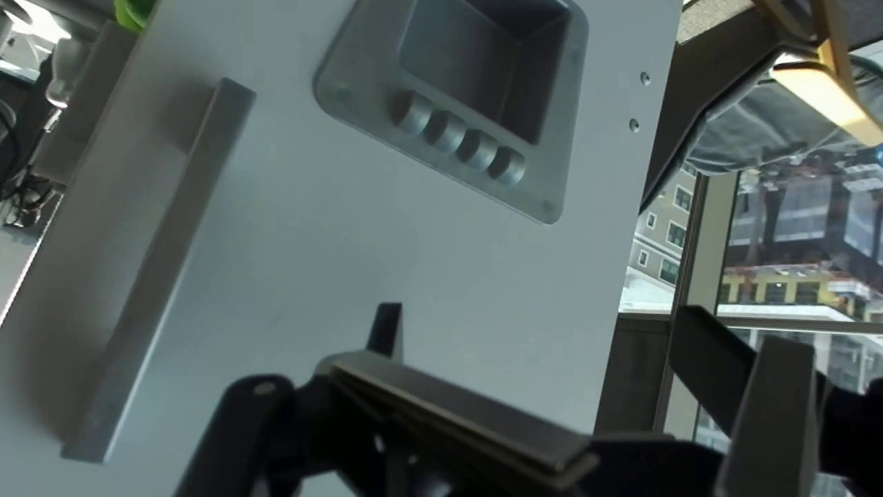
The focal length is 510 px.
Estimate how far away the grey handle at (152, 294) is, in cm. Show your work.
Actual size ≈ 11.9 cm
Endpoints: (82, 460), (241, 85)
Size in the image = √((241 − 82)² + (460 − 85)²) = 407 px
Depth = focal length × actual size / size in the image = 510 × 11.9 / 407 = 14.9 cm
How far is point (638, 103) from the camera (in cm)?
29.0
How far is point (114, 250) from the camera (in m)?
0.16
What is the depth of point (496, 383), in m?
0.23
